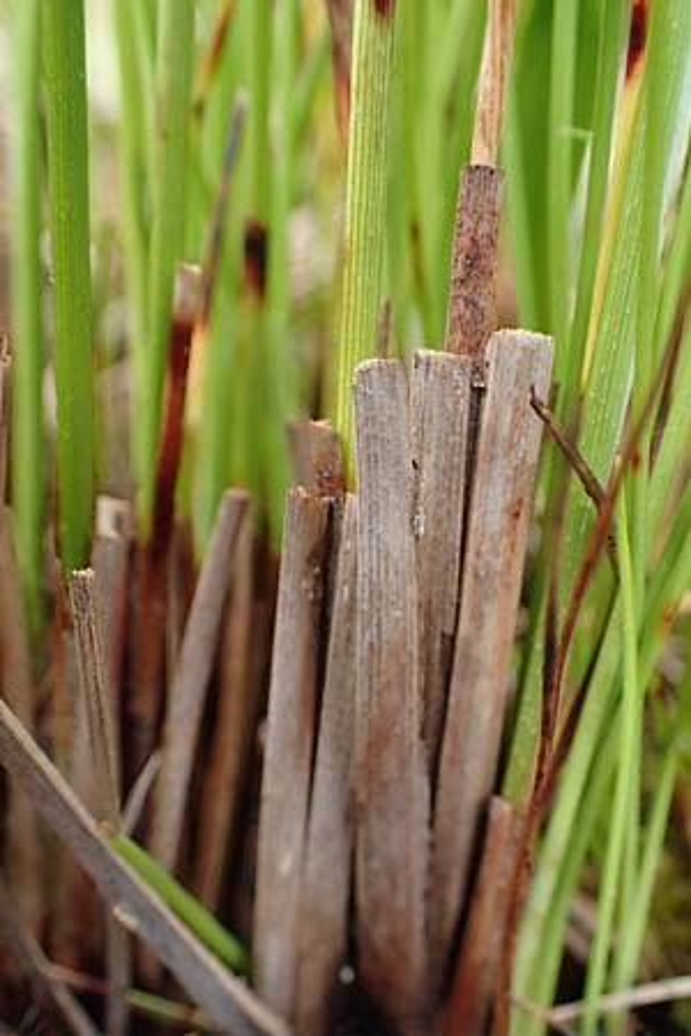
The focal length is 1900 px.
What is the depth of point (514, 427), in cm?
14.2
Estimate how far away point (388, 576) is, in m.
0.14
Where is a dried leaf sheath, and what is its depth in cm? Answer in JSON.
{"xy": [388, 703], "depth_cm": 14.9}
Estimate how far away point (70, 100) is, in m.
0.13
